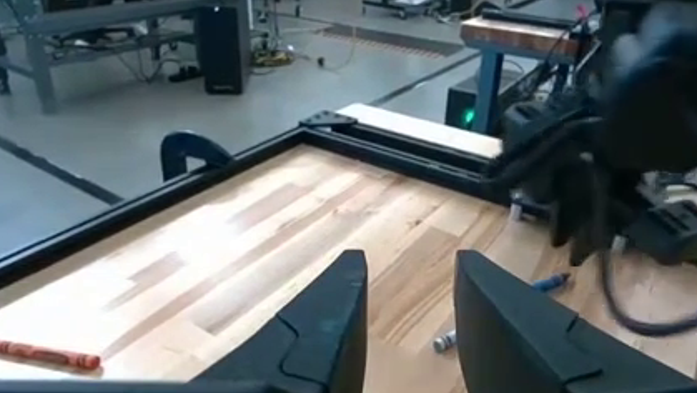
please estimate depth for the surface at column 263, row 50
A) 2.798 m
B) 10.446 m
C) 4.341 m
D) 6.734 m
C)

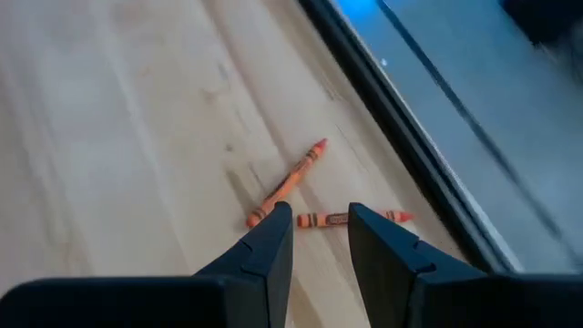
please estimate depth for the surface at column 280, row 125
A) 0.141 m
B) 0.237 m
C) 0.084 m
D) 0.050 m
B)

